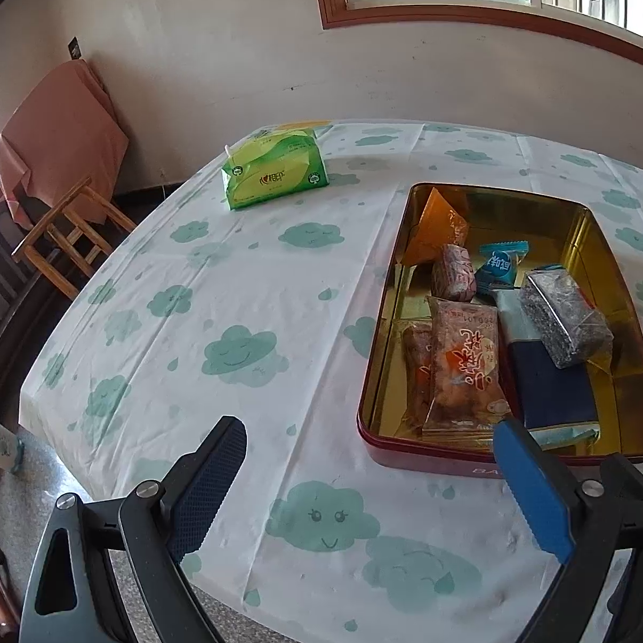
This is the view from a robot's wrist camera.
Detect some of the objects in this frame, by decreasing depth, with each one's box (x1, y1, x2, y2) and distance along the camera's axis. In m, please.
- green tissue pack: [222, 128, 328, 209]; 0.358 m
- orange snack wrapper: [401, 188, 469, 266]; 0.254 m
- small blue candy packet: [475, 240, 529, 295]; 0.238 m
- brown snack packet: [401, 320, 432, 431]; 0.212 m
- brown snack packet: [422, 297, 511, 434]; 0.166 m
- clear wrapped black snack: [521, 266, 613, 371]; 0.162 m

